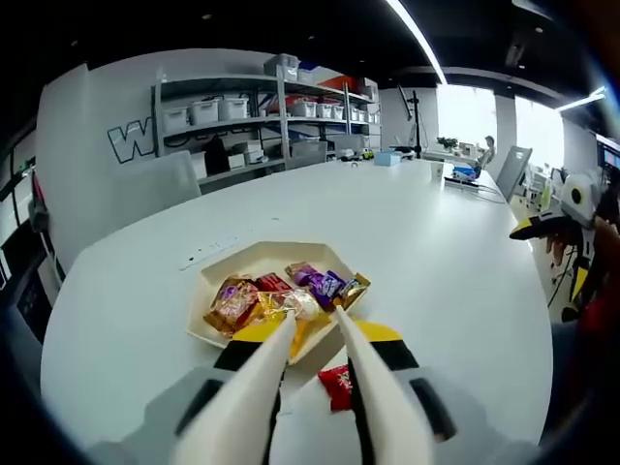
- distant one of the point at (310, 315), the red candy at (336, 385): The point at (310, 315).
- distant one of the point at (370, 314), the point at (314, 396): The point at (370, 314).
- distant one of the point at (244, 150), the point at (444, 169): The point at (244, 150).
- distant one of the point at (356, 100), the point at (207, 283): The point at (356, 100).
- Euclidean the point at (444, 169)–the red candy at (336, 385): 136.5 centimeters.
